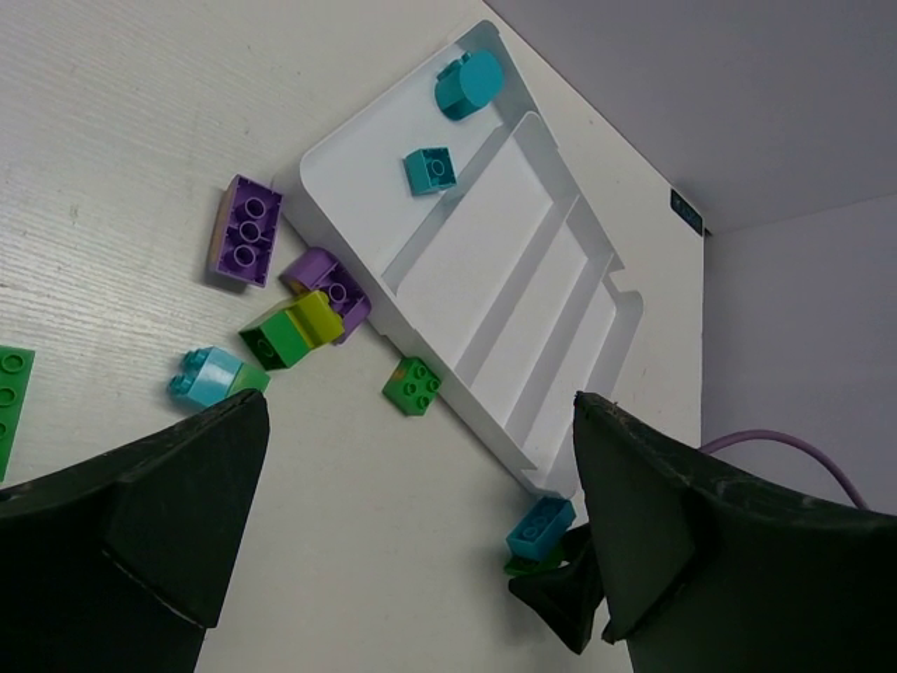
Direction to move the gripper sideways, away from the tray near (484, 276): left.
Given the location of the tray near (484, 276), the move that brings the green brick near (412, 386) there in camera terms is 60 mm right, 91 mm up and 86 mm forward.
